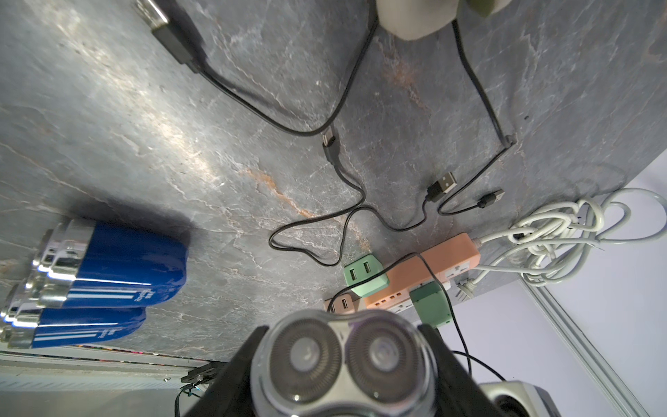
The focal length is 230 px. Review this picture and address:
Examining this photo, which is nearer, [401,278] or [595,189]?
[401,278]

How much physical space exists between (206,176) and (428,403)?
142 millimetres

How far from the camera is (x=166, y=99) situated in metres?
0.10

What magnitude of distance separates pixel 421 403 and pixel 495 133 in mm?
192

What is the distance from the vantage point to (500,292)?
695 mm

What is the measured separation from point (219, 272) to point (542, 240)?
1.436 feet

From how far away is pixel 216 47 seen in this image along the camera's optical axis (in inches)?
3.81

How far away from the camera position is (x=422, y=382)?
0.200ft

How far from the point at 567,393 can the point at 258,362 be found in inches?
34.24

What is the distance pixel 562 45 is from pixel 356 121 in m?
0.14

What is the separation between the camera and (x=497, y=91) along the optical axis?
156mm

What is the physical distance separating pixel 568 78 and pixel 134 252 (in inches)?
11.98

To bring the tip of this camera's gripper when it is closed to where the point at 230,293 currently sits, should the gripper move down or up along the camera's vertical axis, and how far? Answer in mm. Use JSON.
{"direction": "down", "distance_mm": 36}

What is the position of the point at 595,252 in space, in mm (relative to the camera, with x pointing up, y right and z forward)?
(-92, 546, 493)

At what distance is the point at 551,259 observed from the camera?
1.328 ft

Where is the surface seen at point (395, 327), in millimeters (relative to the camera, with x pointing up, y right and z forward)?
(-33, 17, 68)

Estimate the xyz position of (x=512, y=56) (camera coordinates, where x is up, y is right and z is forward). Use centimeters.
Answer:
(8.3, 10.6, 14.0)

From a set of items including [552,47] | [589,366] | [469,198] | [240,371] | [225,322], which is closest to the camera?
[240,371]

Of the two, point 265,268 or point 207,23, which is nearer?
point 207,23

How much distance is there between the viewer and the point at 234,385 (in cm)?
6.6

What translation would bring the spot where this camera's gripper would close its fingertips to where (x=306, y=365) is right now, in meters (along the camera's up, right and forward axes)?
(0.011, -0.008, -0.033)

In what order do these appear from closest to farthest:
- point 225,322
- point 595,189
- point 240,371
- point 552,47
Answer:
point 240,371 < point 552,47 < point 225,322 < point 595,189

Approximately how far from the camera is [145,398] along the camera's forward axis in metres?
0.39

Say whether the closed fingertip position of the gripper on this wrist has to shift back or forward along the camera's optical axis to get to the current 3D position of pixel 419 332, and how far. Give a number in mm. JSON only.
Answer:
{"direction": "back", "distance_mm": 24}

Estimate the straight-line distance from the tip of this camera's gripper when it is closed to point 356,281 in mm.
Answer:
171

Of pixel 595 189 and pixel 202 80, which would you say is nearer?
pixel 202 80

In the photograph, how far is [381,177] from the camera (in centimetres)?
18.3
